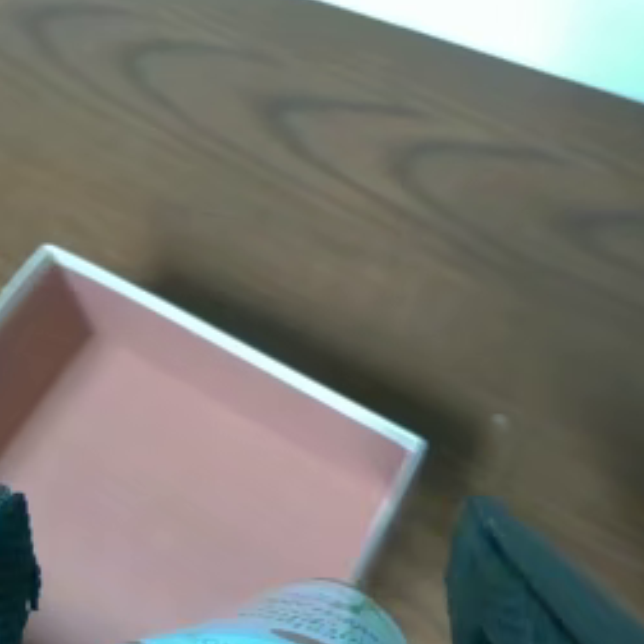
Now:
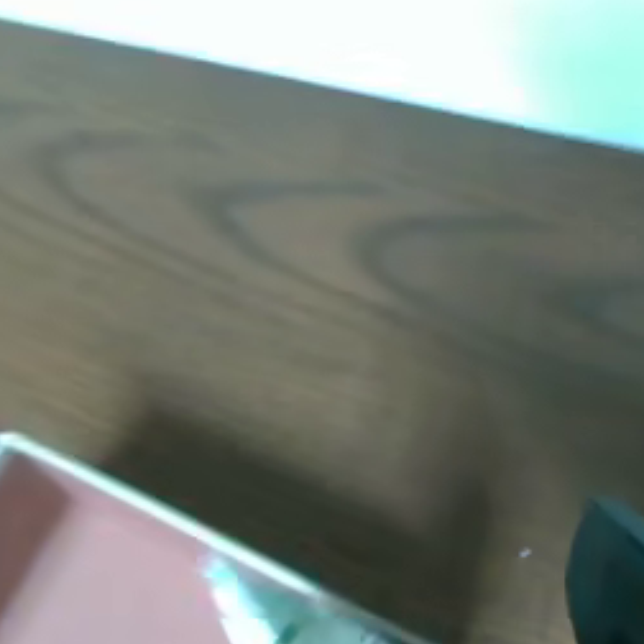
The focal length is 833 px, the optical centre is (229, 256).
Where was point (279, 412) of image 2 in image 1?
[304, 284]
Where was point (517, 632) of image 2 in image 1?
[482, 480]
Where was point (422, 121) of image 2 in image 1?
[466, 60]
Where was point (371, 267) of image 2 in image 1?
[401, 176]
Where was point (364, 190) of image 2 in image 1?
[404, 112]
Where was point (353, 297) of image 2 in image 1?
[382, 199]
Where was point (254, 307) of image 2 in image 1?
[293, 197]
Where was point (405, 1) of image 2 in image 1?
out of view
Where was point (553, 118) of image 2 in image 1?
[583, 69]
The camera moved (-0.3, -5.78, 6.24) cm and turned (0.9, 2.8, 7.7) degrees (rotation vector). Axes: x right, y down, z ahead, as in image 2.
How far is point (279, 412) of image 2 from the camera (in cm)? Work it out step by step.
In image 1: (304, 284)
Lens distortion: small
Corrected for the turn = (304, 284) rotated by (-0.9, -2.8, -7.7) degrees = (267, 289)
Parallax in y = 289 − 412 = -123 px
Pixels from centre = 289 − 256 = 33 px
Depth = (focal length × move down − pixels from centre × move ahead) / parallax = (833 × (-5.78) − 33 × 6.24) / (-123) = (-4814.74 − 205.92) / (-123) = -5020.66 / (-123) = 40.8 cm
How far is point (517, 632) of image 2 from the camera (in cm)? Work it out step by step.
In image 1: (482, 480)
Lens distortion: small
Corrected for the turn = (482, 480) rotated by (-0.9, -2.8, -7.7) degrees = (467, 458)
Parallax in y = 458 − 632 = -174 px
Pixels from centre = 458 − 256 = 202 px
Depth = (focal length × move down − pixels from centre × move ahead) / parallax = (833 × (-5.78) − 202 × 6.24) / (-174) = (-4814.74 − 1260.48) / (-174) = -6075.22 / (-174) = 34.9 cm
